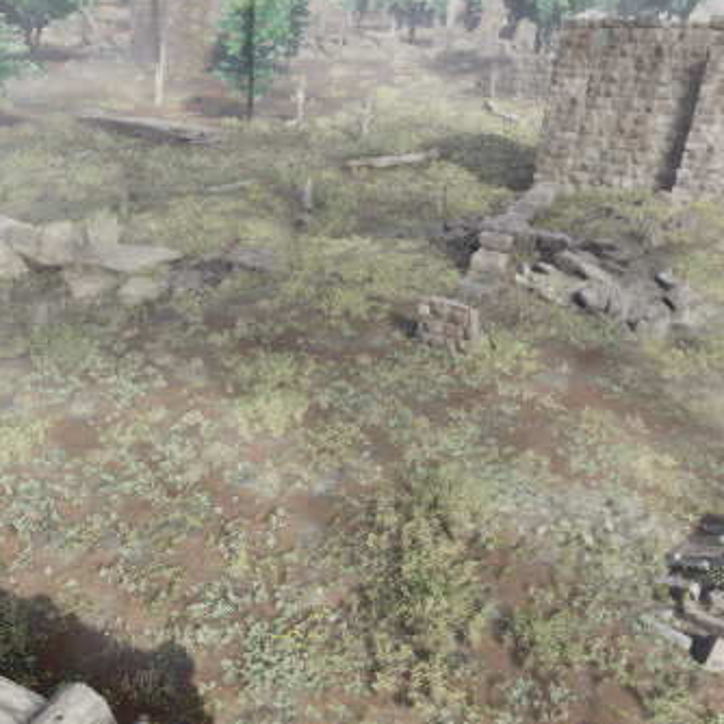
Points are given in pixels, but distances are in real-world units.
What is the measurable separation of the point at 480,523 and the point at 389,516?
1.50 m

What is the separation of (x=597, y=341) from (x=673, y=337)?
7.33 feet

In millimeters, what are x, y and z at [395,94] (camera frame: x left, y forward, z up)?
(-2218, 51475, 19884)

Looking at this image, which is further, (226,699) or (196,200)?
(196,200)

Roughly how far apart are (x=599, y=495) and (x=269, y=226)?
16.8m

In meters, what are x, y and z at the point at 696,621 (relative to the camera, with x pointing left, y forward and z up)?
(-4.72, 10.86, -3.71)

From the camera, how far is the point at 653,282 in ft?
61.8

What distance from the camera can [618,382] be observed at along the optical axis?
16.1m

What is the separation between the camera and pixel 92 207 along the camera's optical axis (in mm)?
28599

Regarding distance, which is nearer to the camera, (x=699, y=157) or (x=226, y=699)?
(x=226, y=699)

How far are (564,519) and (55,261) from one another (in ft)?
55.4

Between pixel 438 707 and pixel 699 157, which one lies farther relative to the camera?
pixel 699 157

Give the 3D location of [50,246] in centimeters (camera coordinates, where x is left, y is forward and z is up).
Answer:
(1018, 2135, 379)

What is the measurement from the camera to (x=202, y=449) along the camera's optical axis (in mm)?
12862

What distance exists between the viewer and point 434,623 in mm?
9636

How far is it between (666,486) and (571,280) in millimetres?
6953

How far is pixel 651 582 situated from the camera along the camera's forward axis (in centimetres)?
1157

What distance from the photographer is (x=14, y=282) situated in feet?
68.3

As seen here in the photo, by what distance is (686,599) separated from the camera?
11.2m

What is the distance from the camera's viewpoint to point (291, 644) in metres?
9.63

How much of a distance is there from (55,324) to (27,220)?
44.7ft

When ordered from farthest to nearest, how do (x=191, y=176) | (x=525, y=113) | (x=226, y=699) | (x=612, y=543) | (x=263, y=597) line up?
(x=525, y=113) → (x=191, y=176) → (x=612, y=543) → (x=263, y=597) → (x=226, y=699)

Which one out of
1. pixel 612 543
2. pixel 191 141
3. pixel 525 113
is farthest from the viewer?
pixel 525 113
